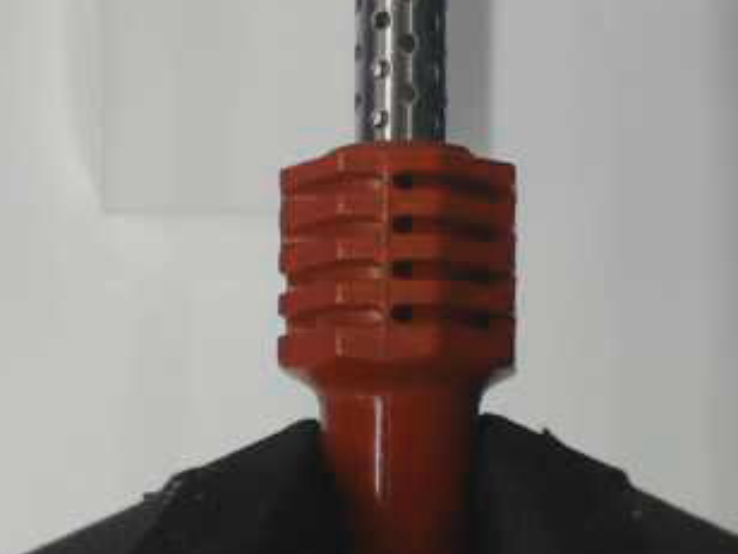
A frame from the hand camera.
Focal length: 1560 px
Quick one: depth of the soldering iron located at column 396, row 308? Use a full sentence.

Measured from the camera, the soldering iron located at column 396, row 308 is 14.9cm away.

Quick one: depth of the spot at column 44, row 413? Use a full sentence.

Measured from the camera, the spot at column 44, row 413 is 27.7cm away.

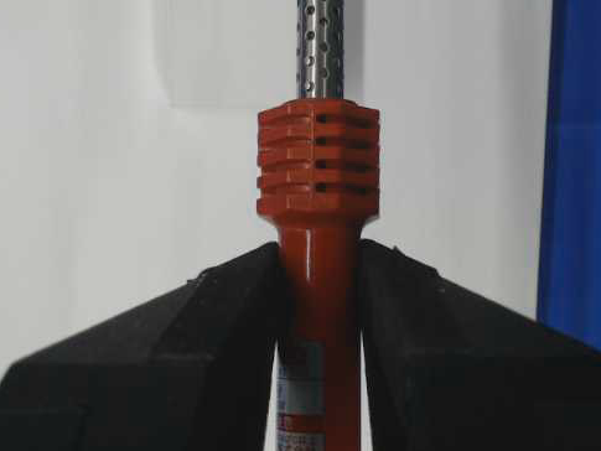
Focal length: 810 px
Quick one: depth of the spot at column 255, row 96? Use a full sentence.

Measured from the camera, the spot at column 255, row 96 is 28.5cm away.

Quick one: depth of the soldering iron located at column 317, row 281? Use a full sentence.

Measured from the camera, the soldering iron located at column 317, row 281 is 15.1cm away.

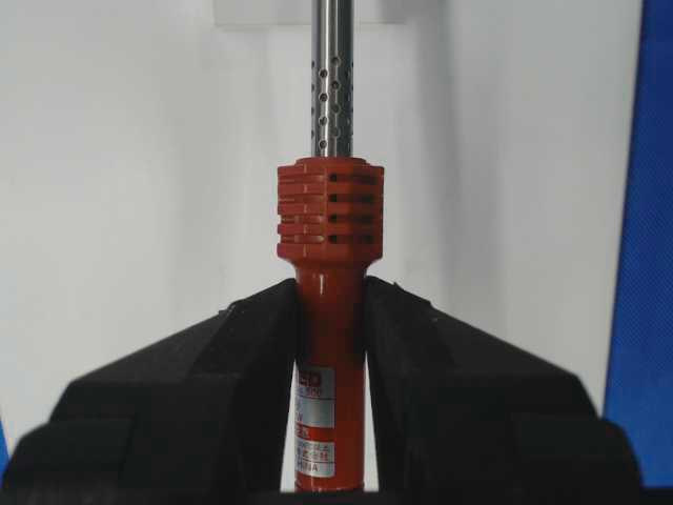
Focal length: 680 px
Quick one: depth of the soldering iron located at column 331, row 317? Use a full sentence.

Measured from the camera, the soldering iron located at column 331, row 317 is 15.2cm away.

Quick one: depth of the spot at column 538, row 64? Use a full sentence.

Measured from the camera, the spot at column 538, row 64 is 22.8cm away.

